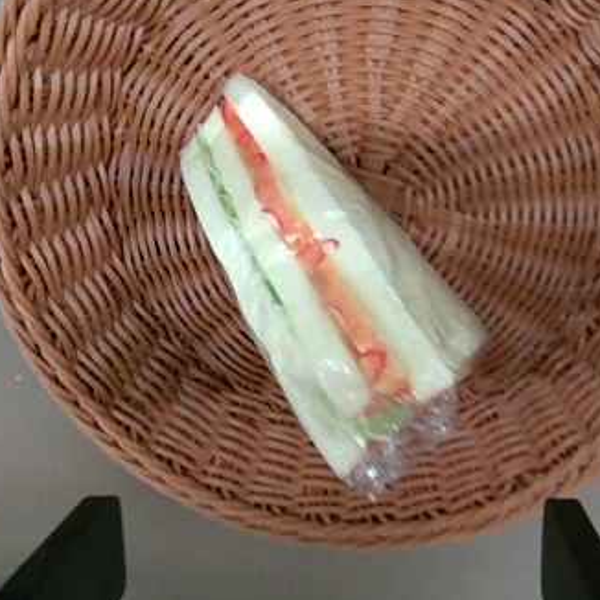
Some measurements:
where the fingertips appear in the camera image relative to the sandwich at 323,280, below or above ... below
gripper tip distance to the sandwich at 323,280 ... 8.6 cm
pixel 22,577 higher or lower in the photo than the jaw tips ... lower
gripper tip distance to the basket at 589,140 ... 19.9 cm
